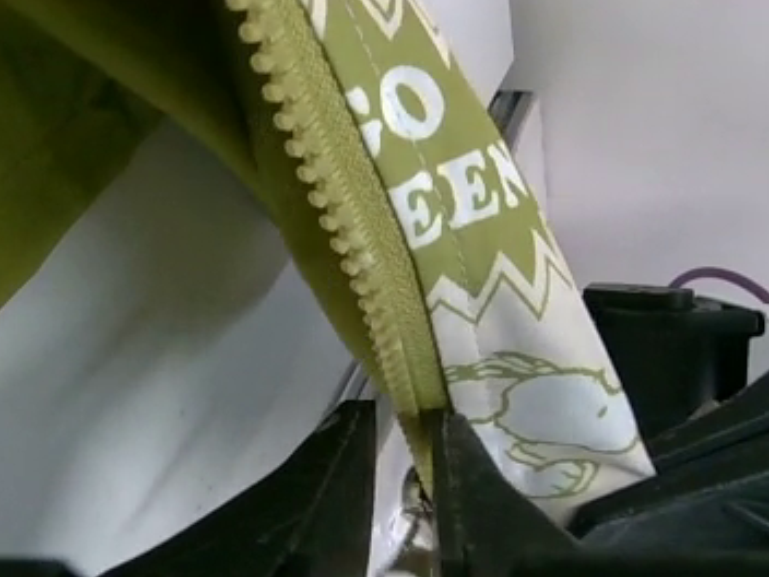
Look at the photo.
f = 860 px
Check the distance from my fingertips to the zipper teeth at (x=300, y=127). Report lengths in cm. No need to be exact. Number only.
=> 6
